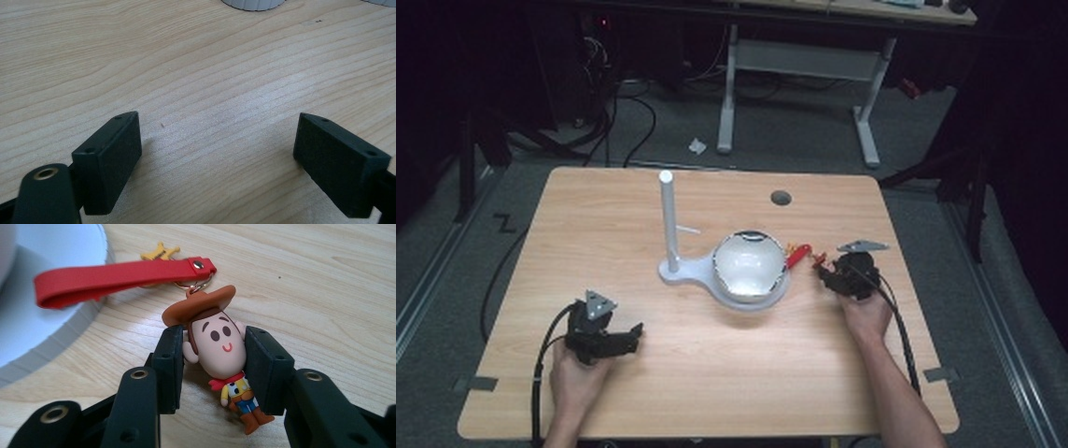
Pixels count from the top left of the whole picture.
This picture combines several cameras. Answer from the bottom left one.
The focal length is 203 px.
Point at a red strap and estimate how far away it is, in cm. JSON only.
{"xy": [116, 277], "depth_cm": 11.5}
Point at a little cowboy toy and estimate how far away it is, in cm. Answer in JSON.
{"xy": [219, 350], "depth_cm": 8.3}
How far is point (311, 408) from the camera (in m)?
0.06
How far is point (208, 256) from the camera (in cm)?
15.7
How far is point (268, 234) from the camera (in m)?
0.17
